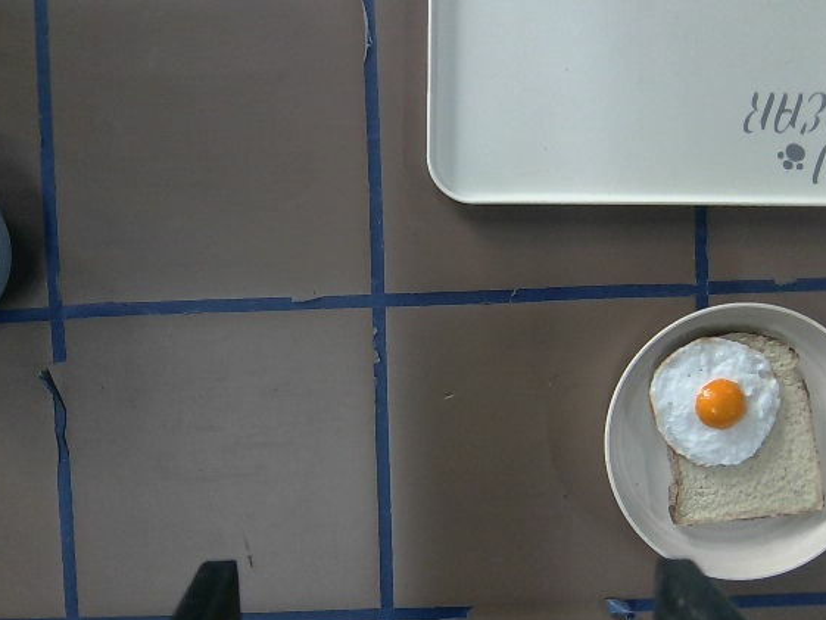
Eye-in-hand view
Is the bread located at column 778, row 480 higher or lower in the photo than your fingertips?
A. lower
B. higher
B.
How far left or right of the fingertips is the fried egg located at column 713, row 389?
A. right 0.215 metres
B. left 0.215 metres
A.
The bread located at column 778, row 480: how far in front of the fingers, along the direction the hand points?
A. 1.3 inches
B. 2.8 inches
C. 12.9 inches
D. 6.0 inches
C.
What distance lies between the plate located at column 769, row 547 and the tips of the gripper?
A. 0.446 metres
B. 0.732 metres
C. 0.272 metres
A.
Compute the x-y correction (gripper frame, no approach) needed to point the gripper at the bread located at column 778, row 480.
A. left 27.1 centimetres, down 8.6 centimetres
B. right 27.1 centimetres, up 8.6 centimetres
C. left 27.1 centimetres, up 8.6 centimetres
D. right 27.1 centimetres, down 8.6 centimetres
D.
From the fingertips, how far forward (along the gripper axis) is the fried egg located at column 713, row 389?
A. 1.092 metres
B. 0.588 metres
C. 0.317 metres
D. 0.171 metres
C.
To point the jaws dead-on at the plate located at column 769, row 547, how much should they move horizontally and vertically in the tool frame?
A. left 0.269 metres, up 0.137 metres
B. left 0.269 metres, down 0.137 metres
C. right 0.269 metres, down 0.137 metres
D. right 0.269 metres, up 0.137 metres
C.
